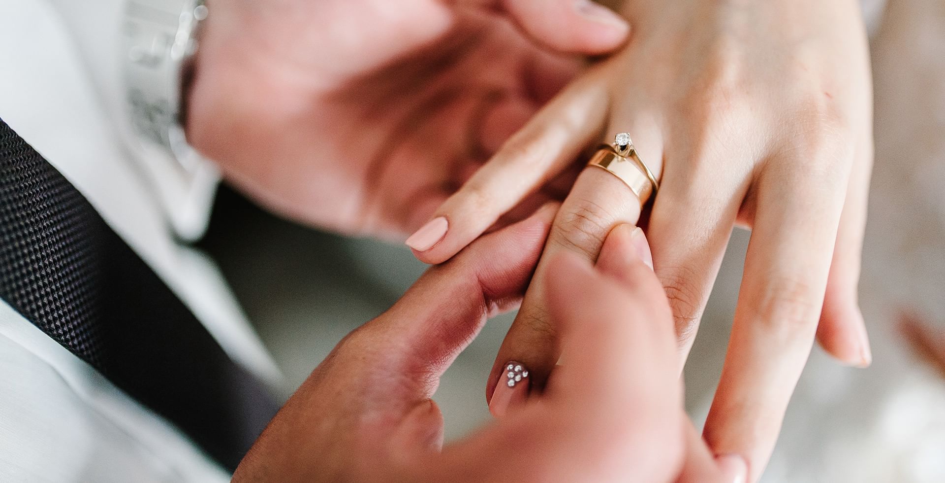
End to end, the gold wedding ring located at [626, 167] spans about 0.019 m.
